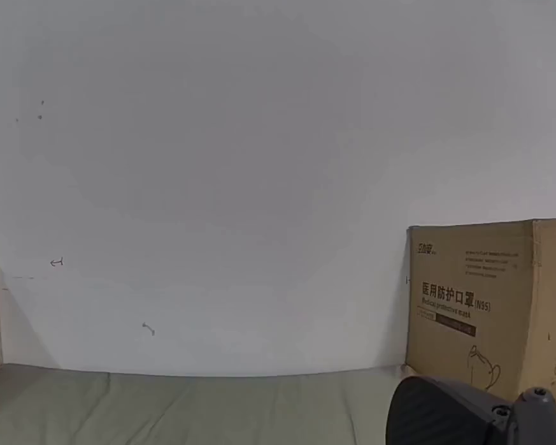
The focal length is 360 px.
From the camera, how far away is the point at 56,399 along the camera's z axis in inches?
32.10

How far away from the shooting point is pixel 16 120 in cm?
107.6

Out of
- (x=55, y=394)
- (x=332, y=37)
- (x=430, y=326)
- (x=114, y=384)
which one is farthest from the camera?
(x=332, y=37)

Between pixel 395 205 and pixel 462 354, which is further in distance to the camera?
pixel 395 205

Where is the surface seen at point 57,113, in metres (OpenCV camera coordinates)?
(-0.790, -0.407, 1.107)

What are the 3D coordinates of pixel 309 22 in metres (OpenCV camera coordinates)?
(0.158, -0.767, 1.285)

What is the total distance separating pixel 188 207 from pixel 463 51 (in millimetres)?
1363

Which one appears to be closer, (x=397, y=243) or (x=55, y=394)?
(x=55, y=394)

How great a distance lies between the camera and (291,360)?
3.982 feet

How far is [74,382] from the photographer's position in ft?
3.133

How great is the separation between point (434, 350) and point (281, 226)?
663 millimetres

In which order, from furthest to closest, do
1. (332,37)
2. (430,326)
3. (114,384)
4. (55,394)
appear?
1. (332,37)
2. (430,326)
3. (114,384)
4. (55,394)

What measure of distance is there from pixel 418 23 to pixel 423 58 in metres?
0.178

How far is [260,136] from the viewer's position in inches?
48.46

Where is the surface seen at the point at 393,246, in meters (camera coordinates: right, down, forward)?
(0.425, 0.086, 1.295)

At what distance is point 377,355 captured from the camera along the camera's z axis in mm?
1268

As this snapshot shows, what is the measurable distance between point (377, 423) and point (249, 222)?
73.3 cm

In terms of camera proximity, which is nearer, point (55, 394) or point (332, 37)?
point (55, 394)

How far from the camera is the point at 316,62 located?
1280mm

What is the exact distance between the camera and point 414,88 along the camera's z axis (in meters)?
1.343

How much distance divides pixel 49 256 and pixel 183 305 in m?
0.509

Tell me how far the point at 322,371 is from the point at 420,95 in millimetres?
1093

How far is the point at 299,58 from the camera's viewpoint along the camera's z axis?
4.164 feet
